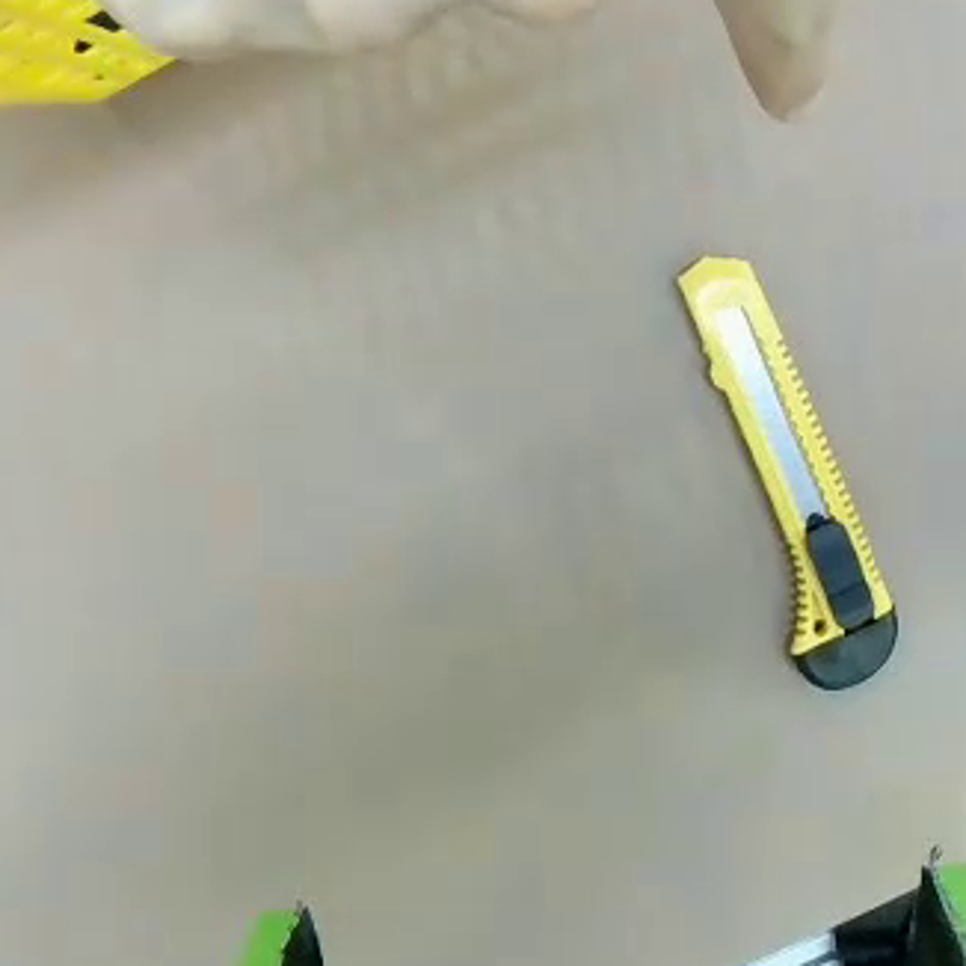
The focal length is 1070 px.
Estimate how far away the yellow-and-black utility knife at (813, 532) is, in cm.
34.4
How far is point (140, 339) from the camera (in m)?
0.318
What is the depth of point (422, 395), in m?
0.326
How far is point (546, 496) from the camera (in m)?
0.334
